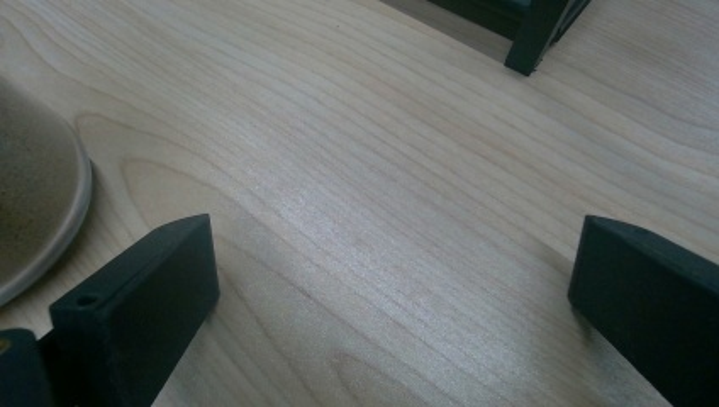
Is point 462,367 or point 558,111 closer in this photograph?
point 462,367

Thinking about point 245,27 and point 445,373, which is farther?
point 245,27

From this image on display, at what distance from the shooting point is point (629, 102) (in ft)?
0.49

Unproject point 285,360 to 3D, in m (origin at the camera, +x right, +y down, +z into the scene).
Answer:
(-0.021, 0.045, 0.104)

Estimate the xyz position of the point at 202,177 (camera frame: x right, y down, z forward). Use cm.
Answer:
(-5.6, -0.9, 13.3)

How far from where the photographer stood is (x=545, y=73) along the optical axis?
0.16 m

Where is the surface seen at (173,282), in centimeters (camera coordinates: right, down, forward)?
(-3.5, 1.5, 6.9)

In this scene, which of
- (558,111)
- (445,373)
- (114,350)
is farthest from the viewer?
(558,111)

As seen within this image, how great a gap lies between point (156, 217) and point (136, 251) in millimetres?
64

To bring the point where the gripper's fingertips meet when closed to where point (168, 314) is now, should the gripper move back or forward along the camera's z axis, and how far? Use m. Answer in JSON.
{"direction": "back", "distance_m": 0.044}

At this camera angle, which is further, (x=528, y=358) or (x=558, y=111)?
(x=558, y=111)

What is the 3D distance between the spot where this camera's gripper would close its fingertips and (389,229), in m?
0.01

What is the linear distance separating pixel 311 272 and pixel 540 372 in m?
0.07

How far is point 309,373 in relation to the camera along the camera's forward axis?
0.10 metres

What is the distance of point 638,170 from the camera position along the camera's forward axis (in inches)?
5.30

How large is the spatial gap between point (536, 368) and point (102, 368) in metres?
0.10

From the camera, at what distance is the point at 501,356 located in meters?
0.11

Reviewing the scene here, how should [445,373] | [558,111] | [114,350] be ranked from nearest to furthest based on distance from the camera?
[114,350] → [445,373] → [558,111]

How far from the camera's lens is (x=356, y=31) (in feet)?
0.55

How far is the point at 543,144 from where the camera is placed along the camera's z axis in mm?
140

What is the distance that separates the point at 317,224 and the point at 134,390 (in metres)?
0.07

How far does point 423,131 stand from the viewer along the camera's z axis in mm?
142

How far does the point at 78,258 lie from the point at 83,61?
9.3 centimetres

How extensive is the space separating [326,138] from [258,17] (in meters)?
0.08

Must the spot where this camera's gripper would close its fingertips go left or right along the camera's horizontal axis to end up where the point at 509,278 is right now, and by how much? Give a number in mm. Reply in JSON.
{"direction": "right", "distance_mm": 39}

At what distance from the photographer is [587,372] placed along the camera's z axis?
104 mm

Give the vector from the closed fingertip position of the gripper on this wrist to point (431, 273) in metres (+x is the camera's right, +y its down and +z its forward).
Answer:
(0.014, 0.016, 0.005)
